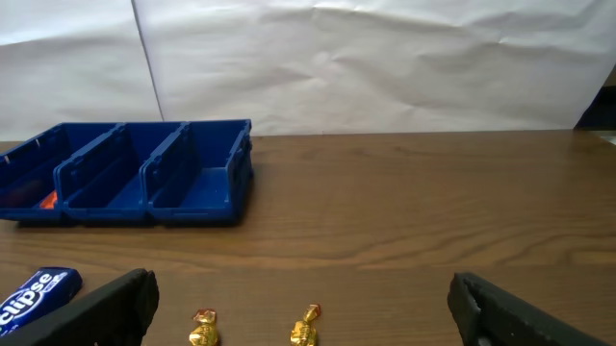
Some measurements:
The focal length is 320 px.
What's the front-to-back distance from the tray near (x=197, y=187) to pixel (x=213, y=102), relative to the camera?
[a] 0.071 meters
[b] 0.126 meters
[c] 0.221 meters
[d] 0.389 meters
[b]

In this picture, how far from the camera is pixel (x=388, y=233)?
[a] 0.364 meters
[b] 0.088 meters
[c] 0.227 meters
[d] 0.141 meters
[a]

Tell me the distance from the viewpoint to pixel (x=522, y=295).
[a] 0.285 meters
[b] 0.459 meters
[a]

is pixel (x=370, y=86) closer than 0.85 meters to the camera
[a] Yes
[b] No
[a]

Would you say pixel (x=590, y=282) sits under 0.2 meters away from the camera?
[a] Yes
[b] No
[b]

